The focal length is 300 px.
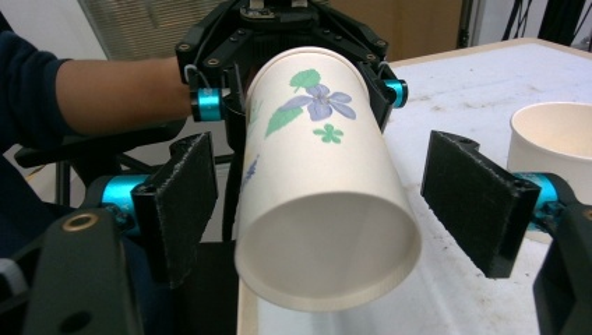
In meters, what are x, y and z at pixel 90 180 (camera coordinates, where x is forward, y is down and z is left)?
(0.444, 0.020, 0.303)

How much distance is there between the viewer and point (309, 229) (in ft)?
0.255

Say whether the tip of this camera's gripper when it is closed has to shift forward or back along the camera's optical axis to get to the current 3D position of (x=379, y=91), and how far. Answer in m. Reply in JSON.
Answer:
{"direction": "forward", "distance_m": 0.027}

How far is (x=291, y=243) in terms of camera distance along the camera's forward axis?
0.080 meters

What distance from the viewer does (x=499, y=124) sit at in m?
0.345

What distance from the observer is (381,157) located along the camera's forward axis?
0.090 meters

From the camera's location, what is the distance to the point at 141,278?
0.301m

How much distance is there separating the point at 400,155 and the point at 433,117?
0.312 feet

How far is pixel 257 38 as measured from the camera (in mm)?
184

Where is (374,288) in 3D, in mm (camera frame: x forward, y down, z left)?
(89, 36, -23)

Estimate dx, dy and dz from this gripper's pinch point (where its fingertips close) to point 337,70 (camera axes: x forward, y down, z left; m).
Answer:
(0.008, -0.045, -0.008)

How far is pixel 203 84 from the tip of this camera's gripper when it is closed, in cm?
8.2

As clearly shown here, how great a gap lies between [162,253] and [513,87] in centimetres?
49.4

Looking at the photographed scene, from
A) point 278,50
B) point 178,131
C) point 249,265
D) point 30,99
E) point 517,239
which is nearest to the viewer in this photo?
point 517,239

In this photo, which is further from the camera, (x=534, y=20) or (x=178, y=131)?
(x=534, y=20)

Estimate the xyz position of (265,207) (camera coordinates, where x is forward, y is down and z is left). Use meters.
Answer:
(0.076, 0.010, 0.007)

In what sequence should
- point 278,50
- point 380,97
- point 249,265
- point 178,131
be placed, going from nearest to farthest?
point 249,265
point 380,97
point 278,50
point 178,131

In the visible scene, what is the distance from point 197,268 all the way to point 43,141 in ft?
0.729

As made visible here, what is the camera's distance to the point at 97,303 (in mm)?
46

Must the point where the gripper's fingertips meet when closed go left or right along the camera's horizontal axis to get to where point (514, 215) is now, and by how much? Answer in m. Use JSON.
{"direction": "right", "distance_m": 0.035}

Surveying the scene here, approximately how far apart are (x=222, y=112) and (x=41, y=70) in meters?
0.299

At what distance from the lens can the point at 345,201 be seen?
7.4cm

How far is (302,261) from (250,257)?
0.014 meters

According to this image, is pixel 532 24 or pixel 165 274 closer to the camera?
pixel 165 274

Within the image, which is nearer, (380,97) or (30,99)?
(380,97)

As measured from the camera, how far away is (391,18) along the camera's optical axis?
1.688m

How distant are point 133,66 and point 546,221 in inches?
14.12
